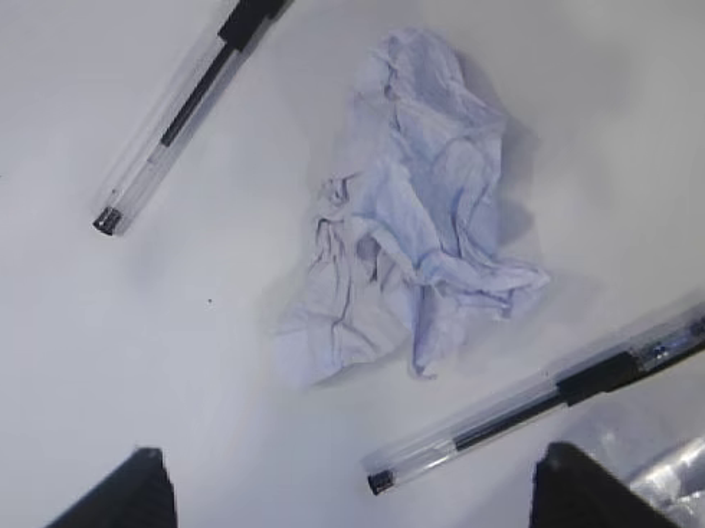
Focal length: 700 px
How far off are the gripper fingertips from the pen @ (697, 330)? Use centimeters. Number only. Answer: 20.0
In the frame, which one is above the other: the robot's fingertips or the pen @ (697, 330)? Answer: the pen @ (697, 330)
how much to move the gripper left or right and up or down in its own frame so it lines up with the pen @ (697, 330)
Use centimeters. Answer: right by 13.5, then down by 4.3
